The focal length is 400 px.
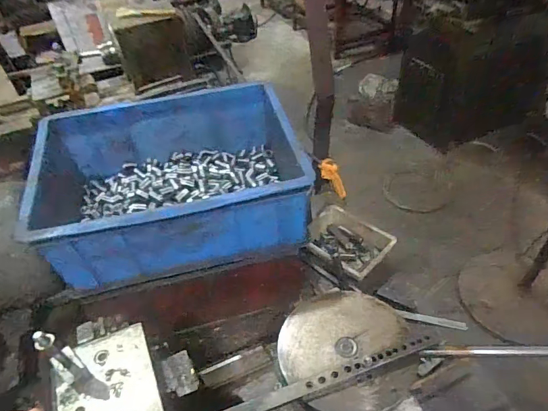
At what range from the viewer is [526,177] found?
1.74 m

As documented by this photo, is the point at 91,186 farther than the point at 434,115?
No

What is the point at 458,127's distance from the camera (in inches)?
80.45

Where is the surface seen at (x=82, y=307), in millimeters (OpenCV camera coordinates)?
(-310, 168, 643)

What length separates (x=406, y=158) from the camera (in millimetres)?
2164

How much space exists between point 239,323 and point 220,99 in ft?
1.41

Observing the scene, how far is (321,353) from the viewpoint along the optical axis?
1.746 ft

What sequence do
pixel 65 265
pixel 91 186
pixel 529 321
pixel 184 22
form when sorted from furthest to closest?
pixel 529 321
pixel 184 22
pixel 91 186
pixel 65 265

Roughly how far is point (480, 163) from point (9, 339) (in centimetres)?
195.9

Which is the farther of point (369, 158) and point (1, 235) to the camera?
point (369, 158)

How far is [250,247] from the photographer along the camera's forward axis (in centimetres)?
65.9

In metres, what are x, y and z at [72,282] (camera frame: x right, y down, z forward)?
(-0.308, 0.121, 0.615)

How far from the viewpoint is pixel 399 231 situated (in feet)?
6.85

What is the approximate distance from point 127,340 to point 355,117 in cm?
208.5

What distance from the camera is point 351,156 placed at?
235.0 cm

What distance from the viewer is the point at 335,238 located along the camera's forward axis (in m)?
0.86

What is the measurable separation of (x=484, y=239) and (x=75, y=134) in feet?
5.50

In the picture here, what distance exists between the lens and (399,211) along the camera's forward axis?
2170 millimetres

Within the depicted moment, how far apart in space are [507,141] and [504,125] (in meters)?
0.08

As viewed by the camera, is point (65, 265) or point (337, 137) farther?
point (337, 137)

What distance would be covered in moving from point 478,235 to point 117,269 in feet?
5.47

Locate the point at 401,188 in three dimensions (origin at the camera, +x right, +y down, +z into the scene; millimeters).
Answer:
(704, -84, 2181)

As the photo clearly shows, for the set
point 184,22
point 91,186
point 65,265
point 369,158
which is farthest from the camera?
point 369,158
